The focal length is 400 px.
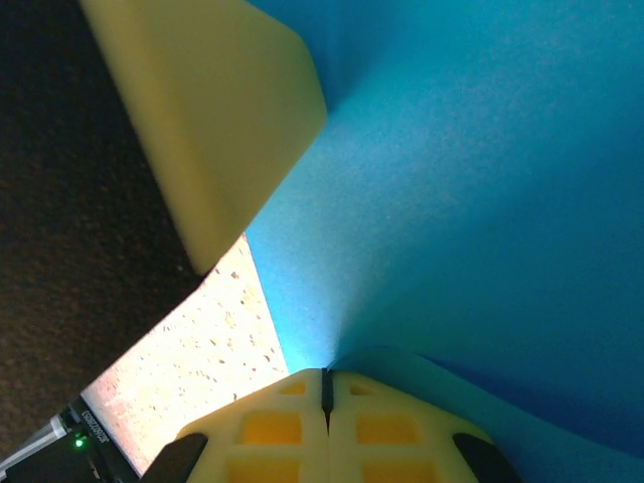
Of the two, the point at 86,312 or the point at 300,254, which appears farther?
the point at 300,254

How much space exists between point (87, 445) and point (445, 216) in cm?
39.9

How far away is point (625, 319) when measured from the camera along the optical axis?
5.2 cm

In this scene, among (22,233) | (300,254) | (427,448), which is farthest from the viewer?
(300,254)

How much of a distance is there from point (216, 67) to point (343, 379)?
64mm

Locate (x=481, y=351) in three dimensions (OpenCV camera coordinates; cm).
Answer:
(2.6, 1.7, 6.5)

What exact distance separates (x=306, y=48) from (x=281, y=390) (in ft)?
0.21

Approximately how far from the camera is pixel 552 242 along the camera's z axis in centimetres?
5.5

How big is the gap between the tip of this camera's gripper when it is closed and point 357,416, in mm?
25

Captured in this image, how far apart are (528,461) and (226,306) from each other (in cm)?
9.0

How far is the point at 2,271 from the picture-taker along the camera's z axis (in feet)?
0.12

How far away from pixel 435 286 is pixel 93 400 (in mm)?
372

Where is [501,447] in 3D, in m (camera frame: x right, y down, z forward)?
(0.029, 0.033, 0.064)

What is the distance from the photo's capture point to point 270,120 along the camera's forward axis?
0.174 ft

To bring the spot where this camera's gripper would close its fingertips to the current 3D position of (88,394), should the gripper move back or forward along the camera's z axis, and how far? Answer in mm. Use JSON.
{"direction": "forward", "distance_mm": 253}

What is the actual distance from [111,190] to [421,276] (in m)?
0.05

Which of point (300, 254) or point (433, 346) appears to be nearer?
point (433, 346)

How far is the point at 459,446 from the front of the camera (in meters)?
0.06

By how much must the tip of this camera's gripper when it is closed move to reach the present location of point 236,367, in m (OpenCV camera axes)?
(-0.031, 0.007, 0.041)

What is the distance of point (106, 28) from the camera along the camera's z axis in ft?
0.12

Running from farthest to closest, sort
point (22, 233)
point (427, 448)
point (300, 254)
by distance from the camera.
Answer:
point (300, 254) → point (427, 448) → point (22, 233)

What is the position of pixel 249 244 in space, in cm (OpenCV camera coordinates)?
(-2.0, 0.0, 10.5)

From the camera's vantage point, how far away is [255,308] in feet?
0.37

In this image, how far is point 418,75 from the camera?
0.199 ft

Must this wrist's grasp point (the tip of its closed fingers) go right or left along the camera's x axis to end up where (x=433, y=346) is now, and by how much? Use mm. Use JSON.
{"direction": "right", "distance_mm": 18}

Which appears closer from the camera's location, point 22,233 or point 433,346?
point 22,233

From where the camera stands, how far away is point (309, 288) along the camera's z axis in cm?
9.2
